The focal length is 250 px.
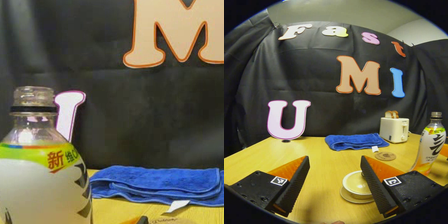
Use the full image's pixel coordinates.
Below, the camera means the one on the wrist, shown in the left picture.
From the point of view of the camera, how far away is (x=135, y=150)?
2.418 ft

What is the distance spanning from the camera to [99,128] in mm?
781

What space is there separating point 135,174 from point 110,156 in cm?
17.3

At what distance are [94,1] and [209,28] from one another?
1.384 ft

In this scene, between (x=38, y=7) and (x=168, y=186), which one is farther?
(x=38, y=7)

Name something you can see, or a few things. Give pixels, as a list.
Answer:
- bottle (41, 187)

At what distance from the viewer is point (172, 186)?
0.503 metres

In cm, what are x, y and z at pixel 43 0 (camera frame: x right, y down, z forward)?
(-31.7, -47.5, 85.8)

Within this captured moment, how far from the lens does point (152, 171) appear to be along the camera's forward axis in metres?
0.641

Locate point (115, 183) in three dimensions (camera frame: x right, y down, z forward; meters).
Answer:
(0.000, 0.184, 0.545)

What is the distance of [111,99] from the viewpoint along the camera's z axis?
0.760 m

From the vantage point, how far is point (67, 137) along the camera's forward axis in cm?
80.3

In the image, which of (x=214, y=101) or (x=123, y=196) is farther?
(x=214, y=101)

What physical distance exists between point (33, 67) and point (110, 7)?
1.137ft

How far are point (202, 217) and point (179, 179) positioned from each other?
174 mm

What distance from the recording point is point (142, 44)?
701 mm

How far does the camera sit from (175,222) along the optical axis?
35.3 centimetres

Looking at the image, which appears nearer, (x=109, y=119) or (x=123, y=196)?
(x=123, y=196)
